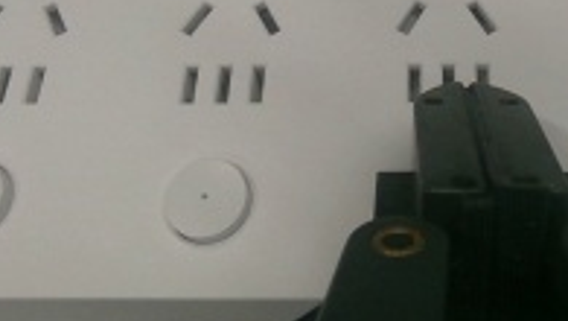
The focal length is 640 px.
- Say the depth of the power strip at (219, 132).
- 11.9 cm
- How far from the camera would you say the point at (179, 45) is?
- 12.8 cm
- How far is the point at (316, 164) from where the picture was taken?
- 11.4 cm
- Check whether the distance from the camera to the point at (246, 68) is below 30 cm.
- yes
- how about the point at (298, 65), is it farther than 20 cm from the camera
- no
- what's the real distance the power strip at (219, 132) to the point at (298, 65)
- 1.9 cm
